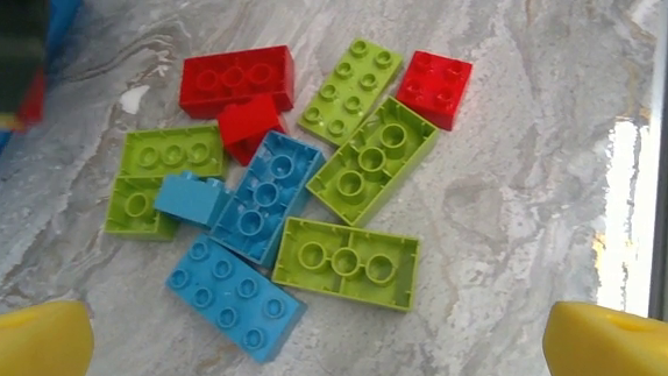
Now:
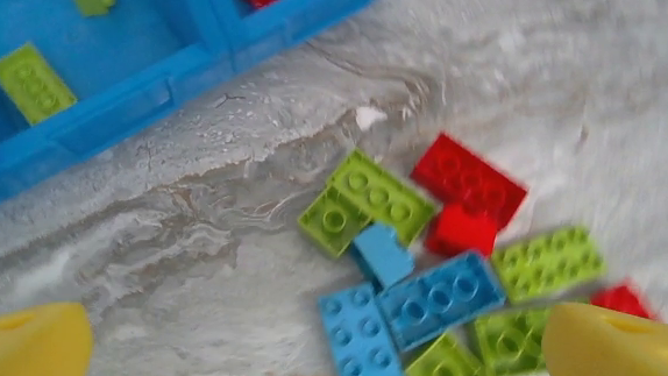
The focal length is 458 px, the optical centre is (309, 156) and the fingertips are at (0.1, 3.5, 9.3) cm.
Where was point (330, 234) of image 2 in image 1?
[143, 219]
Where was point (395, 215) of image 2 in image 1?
[195, 159]
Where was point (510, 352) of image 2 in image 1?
[357, 184]
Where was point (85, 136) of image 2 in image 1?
out of view
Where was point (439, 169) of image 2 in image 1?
[202, 89]
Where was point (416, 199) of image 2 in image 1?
[206, 131]
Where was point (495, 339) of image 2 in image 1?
[335, 186]
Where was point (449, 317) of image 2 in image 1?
[284, 200]
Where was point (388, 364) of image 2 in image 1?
[257, 288]
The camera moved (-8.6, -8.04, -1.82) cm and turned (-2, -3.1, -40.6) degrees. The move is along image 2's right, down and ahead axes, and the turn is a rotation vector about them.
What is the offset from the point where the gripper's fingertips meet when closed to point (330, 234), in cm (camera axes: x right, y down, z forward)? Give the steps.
Match in image 1: (143, 219)
Lens distortion: small
Corrected for the turn = (143, 219) rotated by (2, 3.1, 40.6) degrees = (173, 91)
Parallax in x = 173 - 330 = -157 px
Pixels from centre = 173 - 309 = -136 px
Depth = (focal length · move right - pixels from centre · move ahead) / parallax = (458 · (-8.6) - (-136) · (-1.82)) / (-157) = (-3938.8 - 247.52) / (-157) = -4186.32 / (-157) = 26.7 cm
Right of the camera = (x - centre x) · depth / focal length = (330 - 309) · 26.7 / 458 = 1.2 cm
Down from the camera = (y - centre y) · depth / focal length = (234 - 156) · 26.7 / 458 = 4.5 cm
From the fingertips = (right, down, depth) - fingertips = (1.2, 4.5, 26.7) - (0.1, 3.5, 9.3) = (1.1, 1.0, 17.4) cm
Between the fingers? no
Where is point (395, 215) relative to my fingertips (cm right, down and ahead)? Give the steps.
Match in image 1: (195, 159)
Lens distortion: small
Corrected for the turn = (195, 159) rotated by (2, 3.1, 40.6) degrees = (249, 78)
Parallax in x = 249 - 395 = -146 px
Pixels from centre = 249 - 309 = -60 px
Depth = (focal length · move right - pixels from centre · move ahead) / parallax = (458 · (-8.6) - (-60) · (-1.82)) / (-146) = (-3938.8 - 109.2) / (-146) = -4048 / (-146) = 27.7 cm
Right of the camera = (x - centre x) · depth / focal length = (395 - 309) · 27.7 / 458 = 5.2 cm
Down from the camera = (y - centre y) · depth / focal length = (215 - 156) · 27.7 / 458 = 3.6 cm
From the fingertips = (right, down, depth) - fingertips = (5.2, 3.6, 27.7) - (0.1, 3.5, 9.3) = (5.1, 0.1, 18.4) cm
Between the fingers? no
